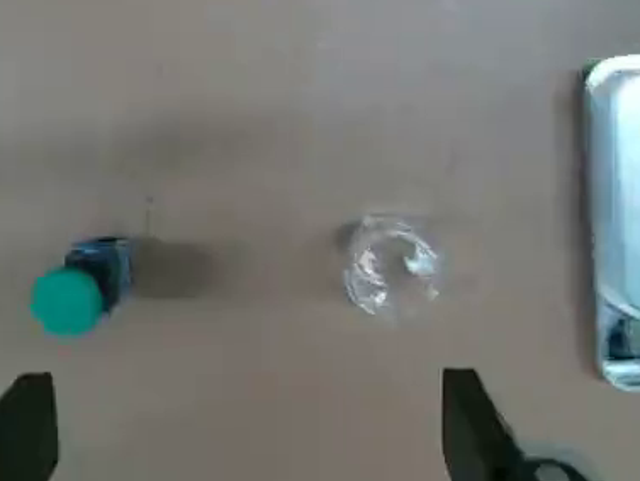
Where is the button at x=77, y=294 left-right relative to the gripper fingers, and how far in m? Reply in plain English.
Probably 0.104 meters left.

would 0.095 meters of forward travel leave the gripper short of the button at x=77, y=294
yes

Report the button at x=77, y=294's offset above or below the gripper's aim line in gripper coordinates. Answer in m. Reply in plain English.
It's 0.046 meters down.

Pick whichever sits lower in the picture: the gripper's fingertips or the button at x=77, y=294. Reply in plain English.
In the picture, the gripper's fingertips appear lower than the button at x=77, y=294.

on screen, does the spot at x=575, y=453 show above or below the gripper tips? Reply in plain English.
The spot at x=575, y=453 appears below the gripper tips in the image.

